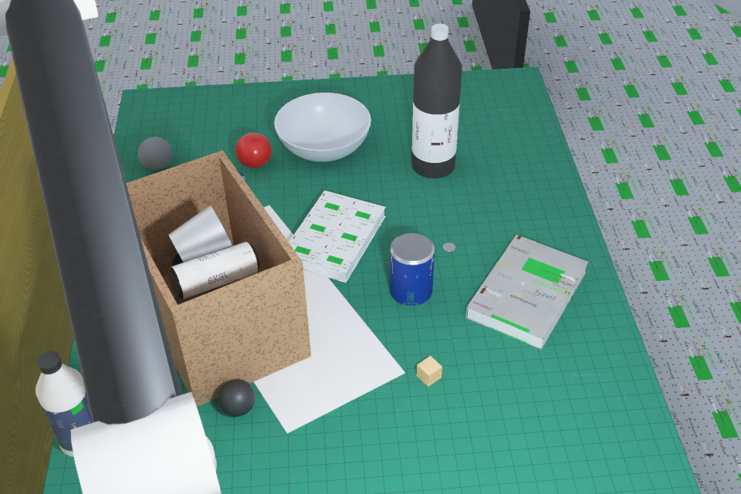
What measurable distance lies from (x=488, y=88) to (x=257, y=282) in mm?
920

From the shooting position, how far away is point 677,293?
9.072ft

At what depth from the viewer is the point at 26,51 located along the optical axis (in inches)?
28.59

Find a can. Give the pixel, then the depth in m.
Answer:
[411,269], 1.469 m

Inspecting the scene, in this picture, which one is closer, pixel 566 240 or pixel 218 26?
pixel 566 240

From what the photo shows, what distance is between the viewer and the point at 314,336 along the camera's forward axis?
1490 millimetres

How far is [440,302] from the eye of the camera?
154.3 centimetres

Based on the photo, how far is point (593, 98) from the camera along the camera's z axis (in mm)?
3498

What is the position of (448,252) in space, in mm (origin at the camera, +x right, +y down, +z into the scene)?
(141, 9, 1629)

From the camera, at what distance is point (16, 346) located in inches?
68.54

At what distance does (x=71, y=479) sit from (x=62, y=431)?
7.6 centimetres

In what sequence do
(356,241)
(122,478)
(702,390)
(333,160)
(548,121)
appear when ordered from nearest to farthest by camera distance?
(122,478) → (356,241) → (333,160) → (548,121) → (702,390)

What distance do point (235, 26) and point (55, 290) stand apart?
2174 mm

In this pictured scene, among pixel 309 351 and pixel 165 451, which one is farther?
pixel 309 351

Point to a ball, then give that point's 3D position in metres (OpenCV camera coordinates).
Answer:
(155, 153), at (-0.421, -0.182, 1.756)

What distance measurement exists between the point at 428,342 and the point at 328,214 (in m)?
0.333

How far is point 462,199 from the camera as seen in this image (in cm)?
173.1

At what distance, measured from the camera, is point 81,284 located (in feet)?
2.183

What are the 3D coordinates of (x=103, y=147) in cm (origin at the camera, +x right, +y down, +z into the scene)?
(-21.2, -8.0, 71.4)
